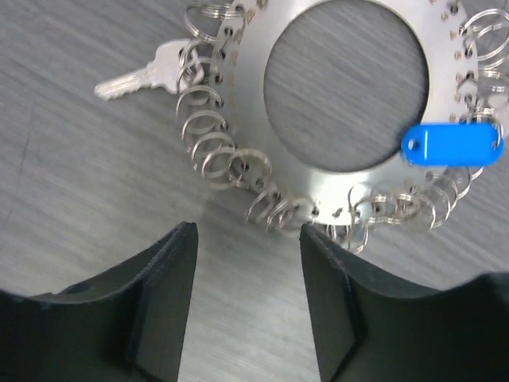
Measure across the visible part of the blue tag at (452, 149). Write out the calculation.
Actual span ~ 2.3 cm
Edge pixels: (452, 123), (452, 166)
Span in the image = 166 - 123 = 43 px
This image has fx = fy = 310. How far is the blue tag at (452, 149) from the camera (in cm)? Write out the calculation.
Distance from the camera = focal length * actual span / span in the image = 310 * 2.3 / 43 = 16.6 cm
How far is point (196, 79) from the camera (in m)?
0.157
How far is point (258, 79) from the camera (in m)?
0.160
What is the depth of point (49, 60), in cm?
15.0
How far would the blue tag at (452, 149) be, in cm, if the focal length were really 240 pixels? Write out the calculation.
Distance from the camera = focal length * actual span / span in the image = 240 * 2.3 / 43 = 12.8 cm
